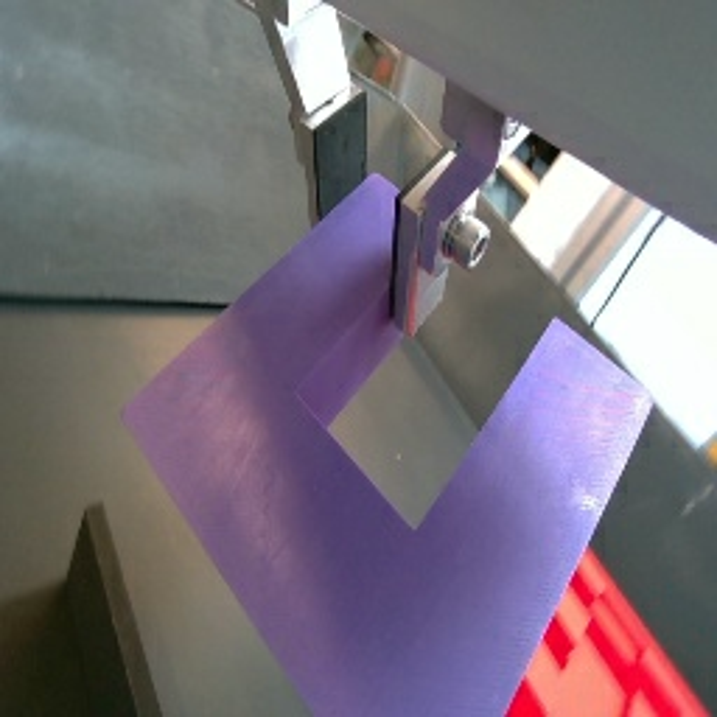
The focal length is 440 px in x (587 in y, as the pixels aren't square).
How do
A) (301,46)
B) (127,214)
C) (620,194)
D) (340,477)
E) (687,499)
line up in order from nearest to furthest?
(340,477) < (301,46) < (127,214) < (687,499) < (620,194)

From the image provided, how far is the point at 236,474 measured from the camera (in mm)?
150

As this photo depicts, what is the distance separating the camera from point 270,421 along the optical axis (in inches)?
6.22

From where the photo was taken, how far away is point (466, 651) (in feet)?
0.42

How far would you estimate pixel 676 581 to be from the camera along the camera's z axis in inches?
15.89

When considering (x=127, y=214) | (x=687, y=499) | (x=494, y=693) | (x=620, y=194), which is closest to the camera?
(x=494, y=693)

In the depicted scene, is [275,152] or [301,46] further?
[275,152]

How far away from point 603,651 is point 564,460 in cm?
25.3

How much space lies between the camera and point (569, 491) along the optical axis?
147mm

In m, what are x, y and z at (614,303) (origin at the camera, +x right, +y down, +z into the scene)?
(0.328, -0.050, 0.538)

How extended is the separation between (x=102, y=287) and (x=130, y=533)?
0.458 feet

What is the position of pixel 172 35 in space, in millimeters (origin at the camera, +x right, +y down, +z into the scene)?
(-141, -192, 342)

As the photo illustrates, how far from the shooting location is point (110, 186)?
0.31 meters

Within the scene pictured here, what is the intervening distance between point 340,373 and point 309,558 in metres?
0.06

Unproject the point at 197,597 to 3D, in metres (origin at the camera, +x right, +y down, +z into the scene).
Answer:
(-0.081, 0.095, 0.229)

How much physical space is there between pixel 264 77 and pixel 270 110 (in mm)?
23

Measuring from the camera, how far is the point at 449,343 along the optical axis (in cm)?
53.1

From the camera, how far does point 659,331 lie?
509 mm

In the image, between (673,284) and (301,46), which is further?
(673,284)

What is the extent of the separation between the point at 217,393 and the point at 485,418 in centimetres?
40.2

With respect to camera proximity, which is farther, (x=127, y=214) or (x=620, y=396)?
(x=127, y=214)

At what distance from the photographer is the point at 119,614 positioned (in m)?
0.16

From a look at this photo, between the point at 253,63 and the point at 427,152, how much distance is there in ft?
0.83
